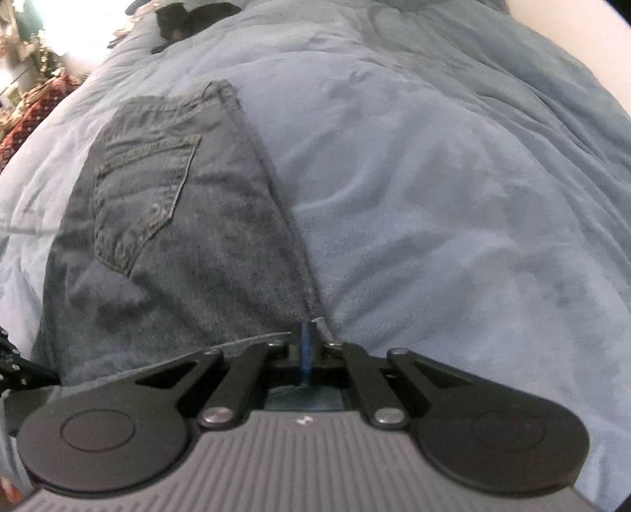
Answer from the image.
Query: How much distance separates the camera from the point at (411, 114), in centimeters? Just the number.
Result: 20.8
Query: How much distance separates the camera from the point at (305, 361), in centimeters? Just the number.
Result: 8.5
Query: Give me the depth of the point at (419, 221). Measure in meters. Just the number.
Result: 0.163
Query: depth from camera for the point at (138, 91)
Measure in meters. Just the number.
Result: 0.394
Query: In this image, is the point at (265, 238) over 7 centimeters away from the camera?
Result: yes
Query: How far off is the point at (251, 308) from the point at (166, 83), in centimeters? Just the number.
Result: 42.6
